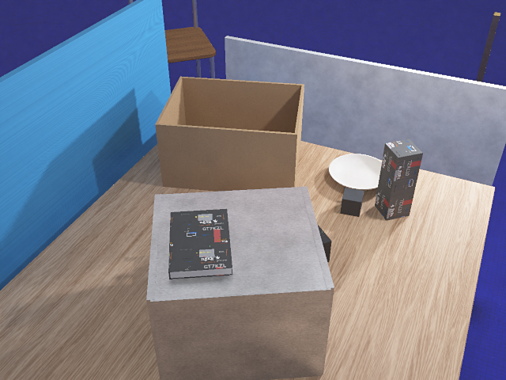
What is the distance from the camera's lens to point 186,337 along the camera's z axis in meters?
1.089

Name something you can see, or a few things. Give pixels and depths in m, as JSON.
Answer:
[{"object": "book", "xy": [199, 244], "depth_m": 1.109}, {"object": "block", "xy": [352, 202], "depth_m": 1.591}]

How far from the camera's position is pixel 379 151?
87.04 inches

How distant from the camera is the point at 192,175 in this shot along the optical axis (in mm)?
1686

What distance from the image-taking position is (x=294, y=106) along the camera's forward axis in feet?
6.006

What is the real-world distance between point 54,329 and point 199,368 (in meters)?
0.379

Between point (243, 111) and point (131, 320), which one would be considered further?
point (243, 111)

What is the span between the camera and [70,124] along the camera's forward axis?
1601mm

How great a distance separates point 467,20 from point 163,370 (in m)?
4.587

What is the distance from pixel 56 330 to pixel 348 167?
0.983 meters

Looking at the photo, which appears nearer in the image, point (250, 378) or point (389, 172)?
point (250, 378)

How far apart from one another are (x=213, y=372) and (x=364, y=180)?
0.827 m

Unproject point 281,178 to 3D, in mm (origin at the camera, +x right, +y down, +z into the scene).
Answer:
(82, -33, 1649)

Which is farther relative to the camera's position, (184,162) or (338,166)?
(338,166)

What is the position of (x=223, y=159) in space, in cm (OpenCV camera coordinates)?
(-8.6, -8.8, 163.6)

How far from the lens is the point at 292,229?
1173 mm

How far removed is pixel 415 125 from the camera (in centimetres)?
208.3

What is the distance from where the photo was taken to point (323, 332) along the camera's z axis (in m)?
1.117
